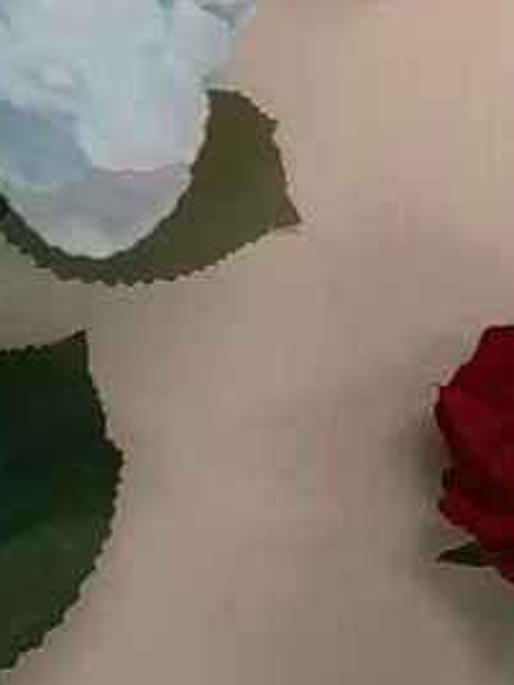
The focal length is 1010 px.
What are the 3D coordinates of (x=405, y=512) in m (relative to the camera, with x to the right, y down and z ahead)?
(0.051, 0.057, 0.348)

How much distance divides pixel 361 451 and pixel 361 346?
3.5 cm

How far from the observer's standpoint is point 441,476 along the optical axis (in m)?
0.35

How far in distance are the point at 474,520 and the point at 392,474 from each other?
0.173ft

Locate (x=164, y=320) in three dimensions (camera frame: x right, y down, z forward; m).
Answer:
(-0.029, -0.008, 0.323)

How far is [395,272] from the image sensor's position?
1.167ft

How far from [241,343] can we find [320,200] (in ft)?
0.19

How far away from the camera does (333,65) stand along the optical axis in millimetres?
354

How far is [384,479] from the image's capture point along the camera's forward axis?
346 millimetres

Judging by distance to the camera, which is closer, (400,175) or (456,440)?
(456,440)

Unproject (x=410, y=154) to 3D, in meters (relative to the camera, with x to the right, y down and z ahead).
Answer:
(0.056, -0.069, 0.363)

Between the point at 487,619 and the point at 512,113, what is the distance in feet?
0.61

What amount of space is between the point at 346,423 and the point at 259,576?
5.7 cm

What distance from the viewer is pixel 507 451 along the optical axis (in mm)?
291

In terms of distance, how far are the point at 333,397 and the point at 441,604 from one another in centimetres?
7.9

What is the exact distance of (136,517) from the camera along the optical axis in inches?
12.38

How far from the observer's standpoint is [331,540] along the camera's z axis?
0.34 m

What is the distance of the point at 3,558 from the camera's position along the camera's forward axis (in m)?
0.28

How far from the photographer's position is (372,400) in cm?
34.8
